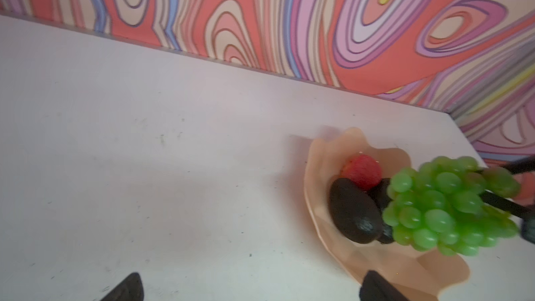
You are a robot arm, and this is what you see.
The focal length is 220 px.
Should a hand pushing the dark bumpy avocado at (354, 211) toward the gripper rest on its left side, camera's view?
no
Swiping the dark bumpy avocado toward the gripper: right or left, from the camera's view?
left
